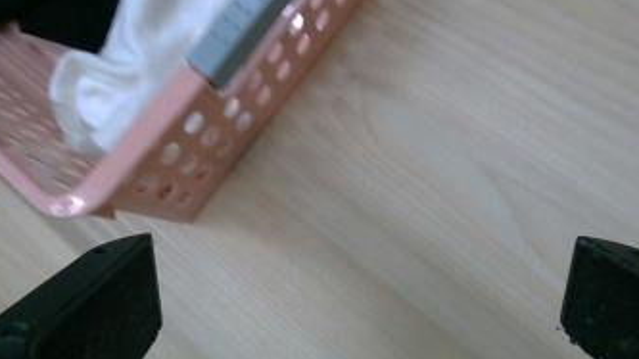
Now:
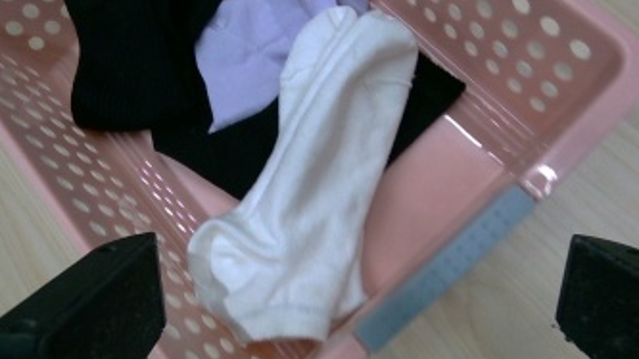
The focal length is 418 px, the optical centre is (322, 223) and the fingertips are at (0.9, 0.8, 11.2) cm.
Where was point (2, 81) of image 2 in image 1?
out of view
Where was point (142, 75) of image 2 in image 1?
out of view
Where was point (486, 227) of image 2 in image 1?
out of view
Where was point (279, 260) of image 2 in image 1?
[142, 77]
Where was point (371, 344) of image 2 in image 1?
[206, 68]
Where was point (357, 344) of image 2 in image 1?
[188, 67]
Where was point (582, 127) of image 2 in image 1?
out of view
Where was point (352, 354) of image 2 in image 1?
[183, 79]
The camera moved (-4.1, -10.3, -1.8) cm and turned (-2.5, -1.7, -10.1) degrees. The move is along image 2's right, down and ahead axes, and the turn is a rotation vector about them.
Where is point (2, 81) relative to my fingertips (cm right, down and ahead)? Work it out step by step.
Same point in image 1: out of view, so can't triangulate
Depth by eye ~ 22.5 cm
Right of the camera ~ -17.4 cm
Down from the camera ~ -7.8 cm
From the fingertips = (right, down, depth) - fingertips = (-17.4, -7.8, 22.5) - (0.9, 0.8, 11.2) = (-18.3, -8.6, 11.3) cm
Between the fingers? no
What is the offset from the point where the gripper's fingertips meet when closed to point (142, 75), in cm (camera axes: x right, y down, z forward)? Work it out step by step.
Same point in image 1: out of view, so can't triangulate
Depth by eye ~ 24.8 cm
Right of the camera = (x - centre x) * depth / focal length = (142 - 322) * 24.8 / 418 = -10.7 cm
Down from the camera = (y - centre y) * depth / focal length = (75 - 223) * 24.8 / 418 = -8.8 cm
From the fingertips = (right, down, depth) - fingertips = (-10.7, -8.8, 24.8) - (0.9, 0.8, 11.2) = (-11.6, -9.6, 13.6) cm
Between the fingers? no
